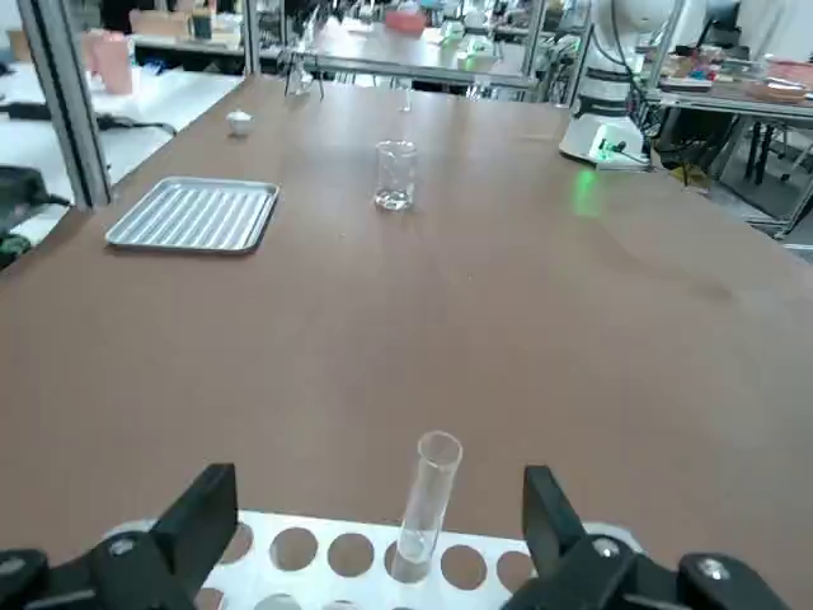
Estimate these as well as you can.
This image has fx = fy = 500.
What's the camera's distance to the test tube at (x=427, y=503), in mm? 209 mm.
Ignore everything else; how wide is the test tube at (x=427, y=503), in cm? 1.7 cm or so.
